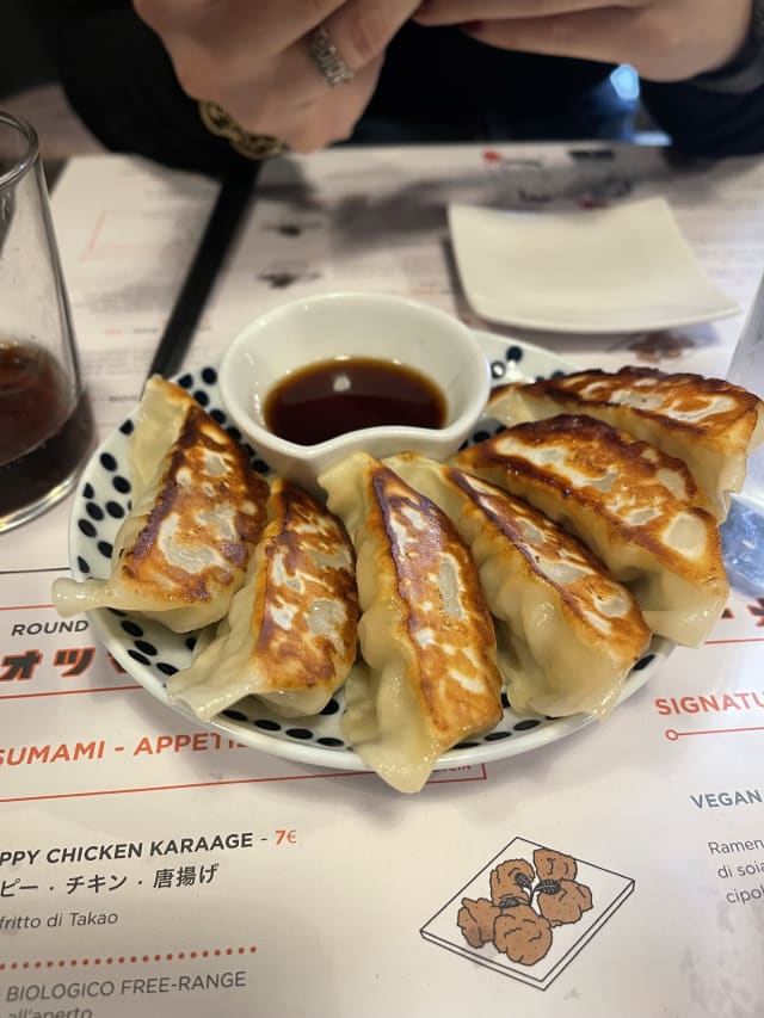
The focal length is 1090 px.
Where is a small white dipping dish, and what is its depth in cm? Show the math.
Location: (352, 340)
Opposite edges: (219, 378), (486, 366)
Size in pixels = sqrt((486 - 219)**2 + (378 - 366)**2) = 267 px
Actual size ~ 8.5 cm
Distance = focal length * actual size / size in pixels = 1090 * 8.5 / 267 = 34.7 cm
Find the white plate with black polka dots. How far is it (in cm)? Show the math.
Location: (174, 648)
Opposite edges: (69, 543), (633, 691)
Size in pixels = sqrt((633 - 69)**2 + (691 - 543)**2) = 583 px
Actual size ~ 14.7 cm
Distance = focal length * actual size / size in pixels = 1090 * 14.7 / 583 = 27.5 cm
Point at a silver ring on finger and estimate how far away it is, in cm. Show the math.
Location: (327, 59)
Opposite edges: (313, 30), (340, 84)
Size in pixels = sqrt((340 - 313)**2 + (84 - 30)**2) = 60 px
Actual size ~ 2.1 cm
Distance = focal length * actual size / size in pixels = 1090 * 2.1 / 60 = 38.1 cm
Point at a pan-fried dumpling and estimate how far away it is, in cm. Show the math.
Location: (412, 627)
Opposite edges: (376, 460), (426, 779)
Size in pixels = sqrt((426 - 376)**2 + (779 - 460)**2) = 323 px
Actual size ~ 8.0 cm
Distance = focal length * actual size / size in pixels = 1090 * 8.0 / 323 = 27.0 cm
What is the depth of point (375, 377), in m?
0.356
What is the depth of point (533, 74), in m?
0.523
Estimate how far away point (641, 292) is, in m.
0.411
